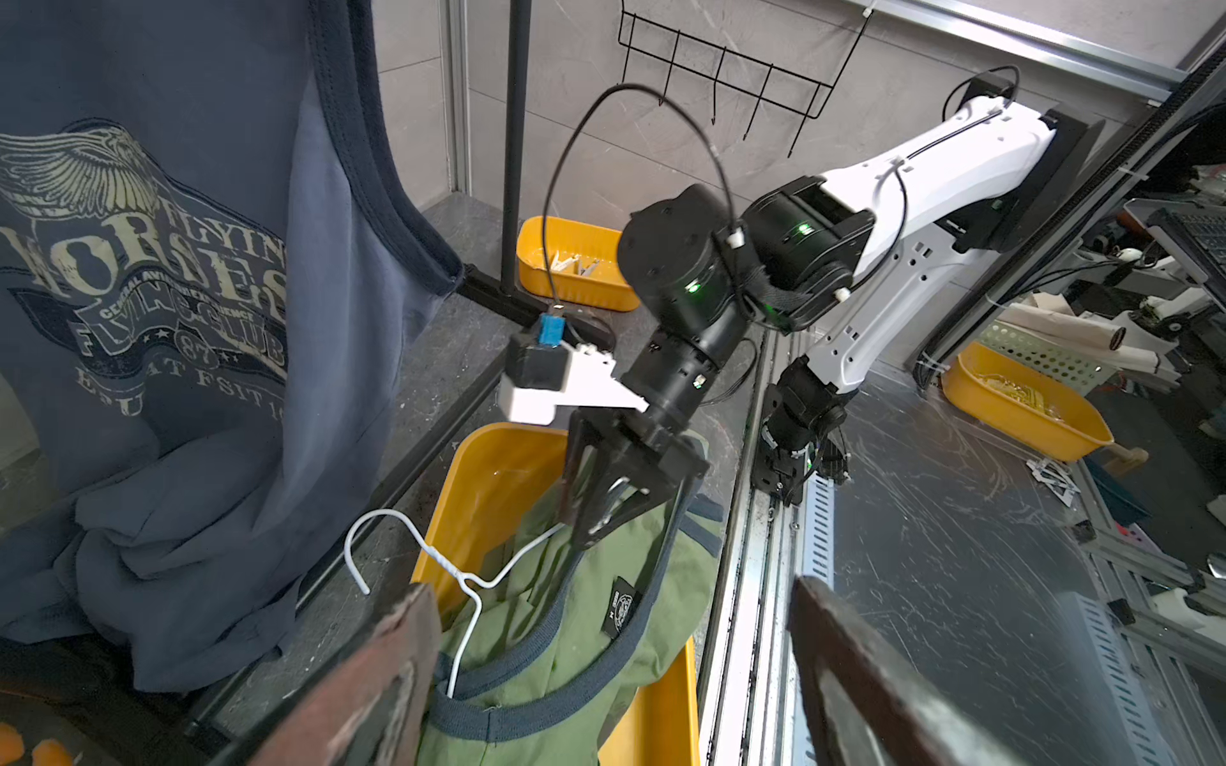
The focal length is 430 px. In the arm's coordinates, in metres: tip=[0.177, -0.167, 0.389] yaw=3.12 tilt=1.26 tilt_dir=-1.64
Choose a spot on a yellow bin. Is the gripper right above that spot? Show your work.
Yellow bin: at (508, 458)
Going straight down, the gripper lands at: (545, 750)
Gap right in the picture: about -0.067 m
Gap up in the picture: about 0.258 m
Picture right, in the arm's axes = (cos(yaw), sin(yaw)) = (cos(3.12), sin(3.12)) = (-1.000, 0.022)
Picture up, in the arm's axes = (-sin(yaw), cos(yaw)) = (-0.022, -1.000)
Move = gap right * picture right + gap up * picture up = -0.067 * (-1.000, 0.022) + 0.258 * (-0.022, -1.000) = (0.061, -0.259) m
New position = tip + move = (0.177, -0.167) + (0.061, -0.259) = (0.238, -0.426) m
Length of the move = sqrt(0.061^2 + (-0.259)^2) = 0.266 m
Lined up (within 0.02 m)? 0.266 >= 0.02, so no
